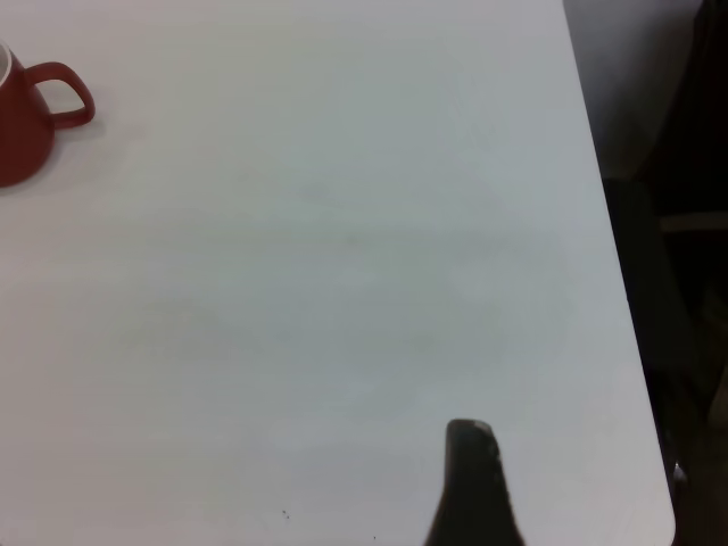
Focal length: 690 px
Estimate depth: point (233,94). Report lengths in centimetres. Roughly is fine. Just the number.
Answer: 59
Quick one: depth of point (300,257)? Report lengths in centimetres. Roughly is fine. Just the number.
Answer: 52
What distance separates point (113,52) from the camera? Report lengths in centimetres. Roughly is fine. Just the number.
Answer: 61
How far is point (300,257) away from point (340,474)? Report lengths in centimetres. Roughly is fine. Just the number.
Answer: 16
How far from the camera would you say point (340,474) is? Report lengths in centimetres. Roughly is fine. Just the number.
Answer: 45
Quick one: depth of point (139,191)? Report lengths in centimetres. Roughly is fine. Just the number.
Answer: 54
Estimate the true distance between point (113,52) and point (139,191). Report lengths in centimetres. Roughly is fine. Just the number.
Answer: 15
